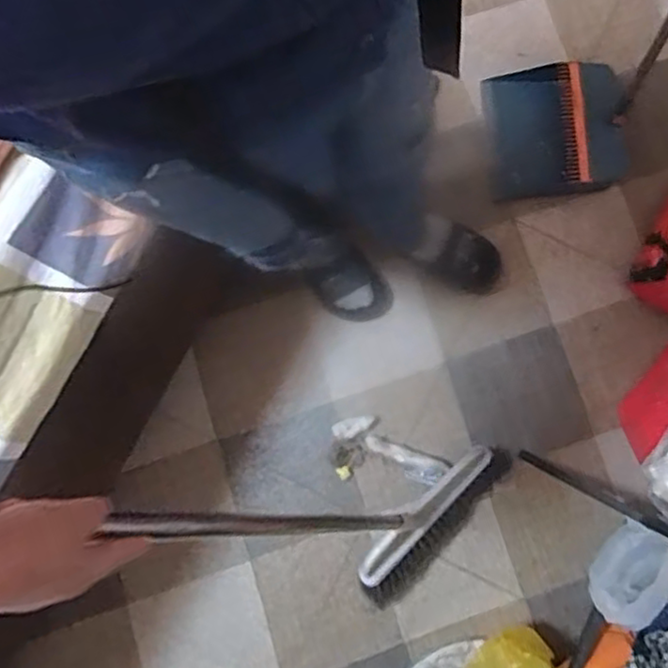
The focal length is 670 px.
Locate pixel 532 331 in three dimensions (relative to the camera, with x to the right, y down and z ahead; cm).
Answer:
(37.0, -0.5, 120.2)

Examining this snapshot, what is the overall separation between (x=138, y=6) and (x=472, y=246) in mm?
1067

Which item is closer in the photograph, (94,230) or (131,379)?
(94,230)

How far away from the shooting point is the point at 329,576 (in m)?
1.214

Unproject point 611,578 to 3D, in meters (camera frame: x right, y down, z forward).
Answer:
(0.418, 0.367, 0.983)

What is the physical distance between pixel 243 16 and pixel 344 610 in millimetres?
1116

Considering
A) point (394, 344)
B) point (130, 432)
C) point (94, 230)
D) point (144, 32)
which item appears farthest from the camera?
point (394, 344)

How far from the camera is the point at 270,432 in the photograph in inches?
49.76

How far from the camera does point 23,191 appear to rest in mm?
759

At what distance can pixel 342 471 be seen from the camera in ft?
4.039

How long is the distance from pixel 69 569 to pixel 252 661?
856 millimetres

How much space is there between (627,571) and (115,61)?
39.18 inches

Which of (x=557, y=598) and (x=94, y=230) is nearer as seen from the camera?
(x=94, y=230)

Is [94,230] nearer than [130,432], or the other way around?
[94,230]

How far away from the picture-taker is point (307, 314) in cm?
127.2

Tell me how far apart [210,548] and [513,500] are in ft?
1.743

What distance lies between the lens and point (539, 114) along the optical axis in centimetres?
120.0

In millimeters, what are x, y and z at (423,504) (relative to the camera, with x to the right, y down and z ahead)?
(144, 262, 1059)

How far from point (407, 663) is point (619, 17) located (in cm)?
126.9

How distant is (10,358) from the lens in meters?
0.818

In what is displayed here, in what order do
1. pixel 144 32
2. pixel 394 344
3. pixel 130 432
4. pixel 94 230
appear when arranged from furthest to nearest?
pixel 394 344
pixel 130 432
pixel 94 230
pixel 144 32

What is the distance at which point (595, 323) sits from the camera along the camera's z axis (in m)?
1.169

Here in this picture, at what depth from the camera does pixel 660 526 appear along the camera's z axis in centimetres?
93.5
